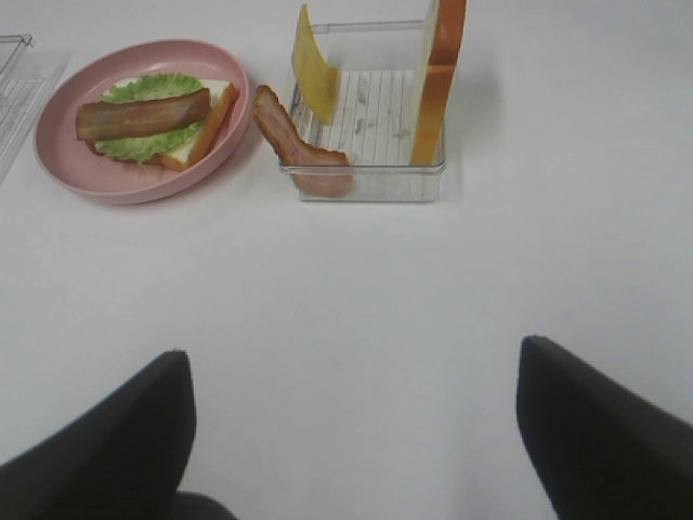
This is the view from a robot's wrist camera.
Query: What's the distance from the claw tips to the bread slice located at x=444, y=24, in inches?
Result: roughly 12.2in
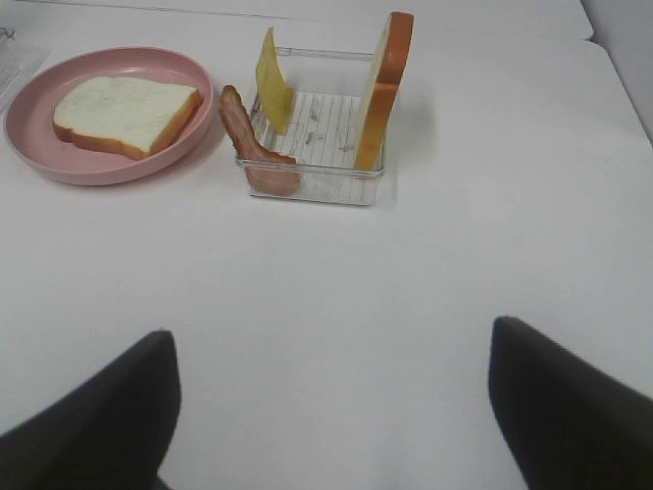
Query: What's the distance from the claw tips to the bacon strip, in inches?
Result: roughly 13.9in
